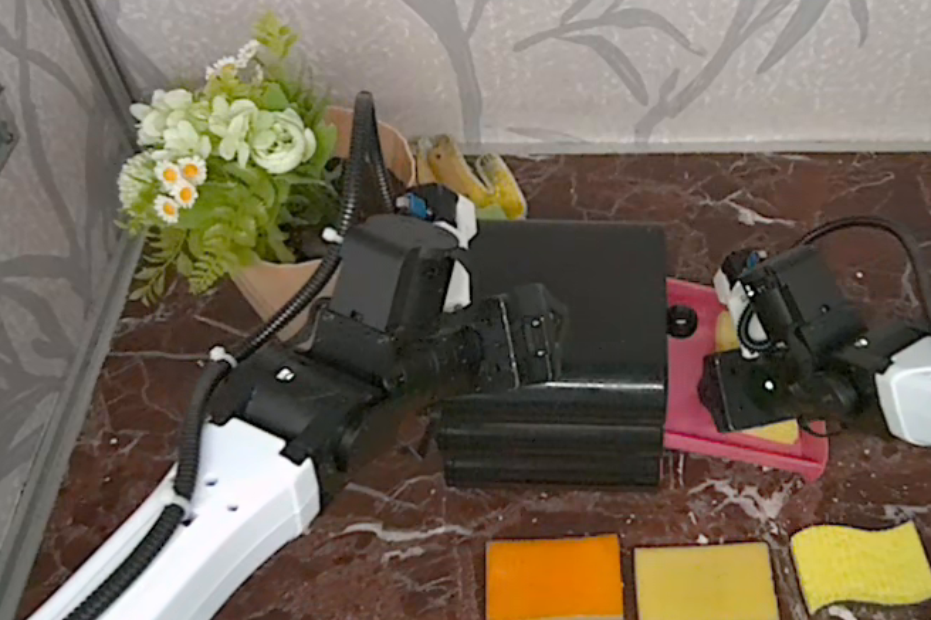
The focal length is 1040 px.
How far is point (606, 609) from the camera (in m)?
0.872
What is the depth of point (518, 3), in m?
1.123
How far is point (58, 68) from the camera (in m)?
1.091
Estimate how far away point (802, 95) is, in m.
1.215
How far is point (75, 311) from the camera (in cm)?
112.3
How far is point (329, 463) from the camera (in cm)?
54.9
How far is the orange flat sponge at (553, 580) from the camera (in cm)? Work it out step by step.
Endpoints: (486, 583), (620, 577)
True size ≈ 11.4 cm
Size in pixels = √((620 − 486)² + (583 − 577)²) = 134 px
Depth = focal length × true size / size in pixels = 1040 × 11.4 / 134 = 88.5 cm
